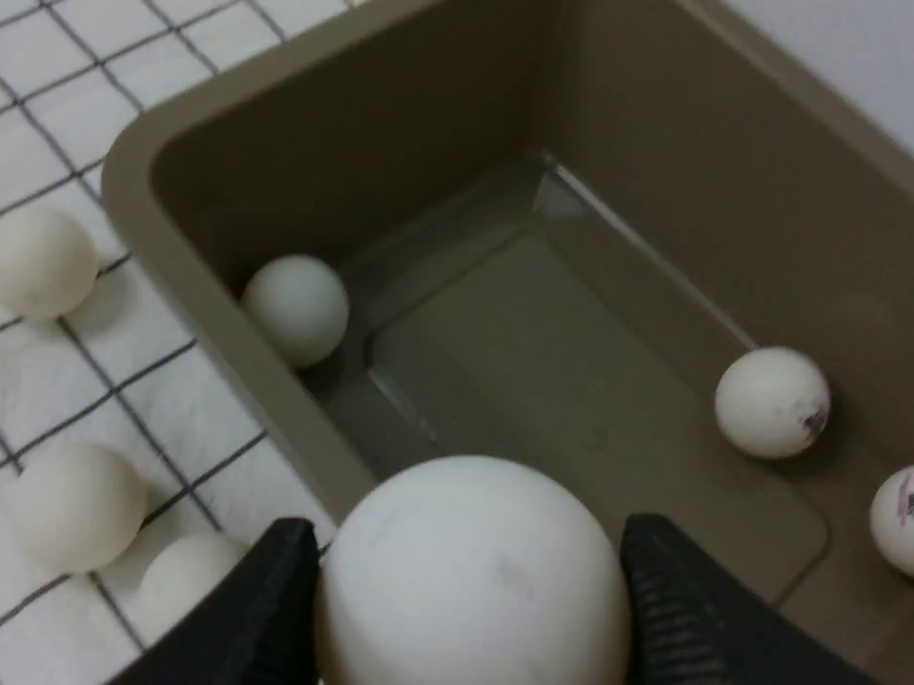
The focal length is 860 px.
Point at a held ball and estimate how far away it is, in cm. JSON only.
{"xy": [468, 571], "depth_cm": 9.7}
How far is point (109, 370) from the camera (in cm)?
34.4
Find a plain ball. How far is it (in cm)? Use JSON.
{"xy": [297, 309], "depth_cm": 30.6}
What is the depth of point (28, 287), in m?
0.32
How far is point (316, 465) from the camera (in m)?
0.22
